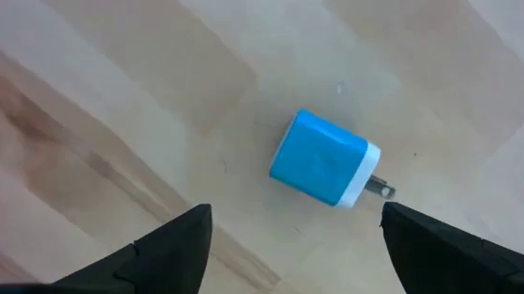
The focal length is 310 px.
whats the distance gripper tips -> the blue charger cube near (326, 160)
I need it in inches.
1.4 inches.
